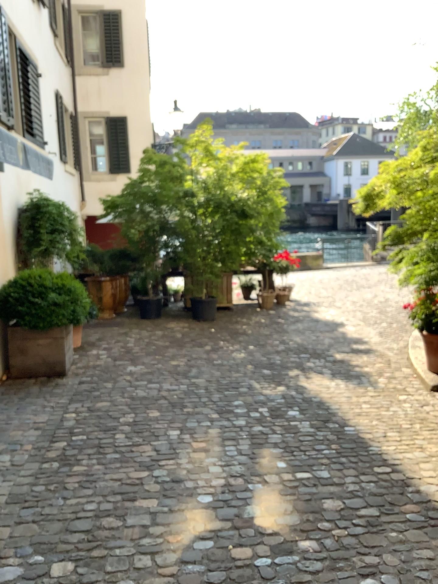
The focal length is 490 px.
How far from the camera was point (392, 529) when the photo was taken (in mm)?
2477

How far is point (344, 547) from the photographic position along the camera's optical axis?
2330mm

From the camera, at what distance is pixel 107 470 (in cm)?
310

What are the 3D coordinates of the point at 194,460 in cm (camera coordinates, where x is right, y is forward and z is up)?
(-17, 324, -112)

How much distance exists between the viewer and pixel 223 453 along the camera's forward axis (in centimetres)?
334

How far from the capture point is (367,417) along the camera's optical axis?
4012 mm

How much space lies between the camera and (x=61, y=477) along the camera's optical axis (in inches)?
119

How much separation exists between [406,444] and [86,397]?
2.73 metres

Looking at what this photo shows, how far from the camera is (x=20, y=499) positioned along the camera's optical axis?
278 centimetres

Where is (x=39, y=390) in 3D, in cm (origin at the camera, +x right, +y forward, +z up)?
(-172, 470, -95)

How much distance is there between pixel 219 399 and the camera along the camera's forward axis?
4469mm

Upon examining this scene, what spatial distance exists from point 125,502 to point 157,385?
2.15 meters

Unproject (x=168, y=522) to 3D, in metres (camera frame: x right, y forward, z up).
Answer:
(-0.26, 2.54, -1.19)

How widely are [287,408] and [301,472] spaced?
3.81 ft

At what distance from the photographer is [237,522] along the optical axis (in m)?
2.53
